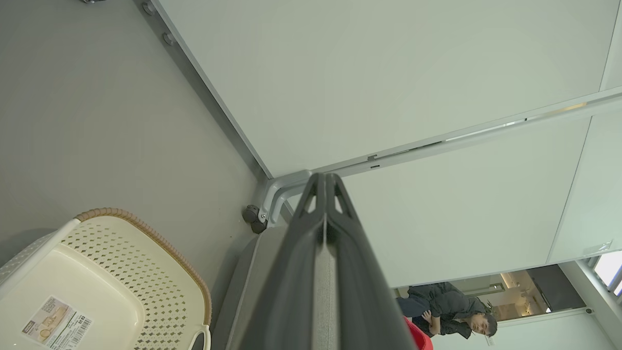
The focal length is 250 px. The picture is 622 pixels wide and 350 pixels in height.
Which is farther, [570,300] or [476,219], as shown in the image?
[570,300]

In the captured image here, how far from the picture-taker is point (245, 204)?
93.2 cm

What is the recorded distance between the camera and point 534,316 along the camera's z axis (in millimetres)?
3163

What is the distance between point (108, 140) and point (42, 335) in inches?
13.92

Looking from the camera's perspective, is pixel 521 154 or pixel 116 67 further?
pixel 521 154

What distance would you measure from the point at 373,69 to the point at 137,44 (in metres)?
0.644

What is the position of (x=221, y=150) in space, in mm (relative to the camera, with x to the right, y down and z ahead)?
(-306, -87, 880)

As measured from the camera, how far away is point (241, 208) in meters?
0.903

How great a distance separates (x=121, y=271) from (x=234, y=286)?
0.301 metres

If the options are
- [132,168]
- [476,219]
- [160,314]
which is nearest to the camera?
[160,314]

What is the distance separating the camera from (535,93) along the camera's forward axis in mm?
725

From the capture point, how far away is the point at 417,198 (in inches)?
40.39

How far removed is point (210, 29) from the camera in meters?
0.688

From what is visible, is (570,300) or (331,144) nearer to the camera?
(331,144)

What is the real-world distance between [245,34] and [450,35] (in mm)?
557

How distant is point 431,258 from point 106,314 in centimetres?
128.7

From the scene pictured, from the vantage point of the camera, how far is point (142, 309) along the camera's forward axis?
501 mm

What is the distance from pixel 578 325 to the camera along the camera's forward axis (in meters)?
2.853

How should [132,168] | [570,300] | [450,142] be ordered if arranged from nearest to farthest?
1. [132,168]
2. [450,142]
3. [570,300]

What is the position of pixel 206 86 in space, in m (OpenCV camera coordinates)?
(-0.363, -0.309, 0.876)

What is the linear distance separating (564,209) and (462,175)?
0.489 meters

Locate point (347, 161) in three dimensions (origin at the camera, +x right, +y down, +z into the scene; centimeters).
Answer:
(13.6, -5.1, 94.4)

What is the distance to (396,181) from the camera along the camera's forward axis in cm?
98.2
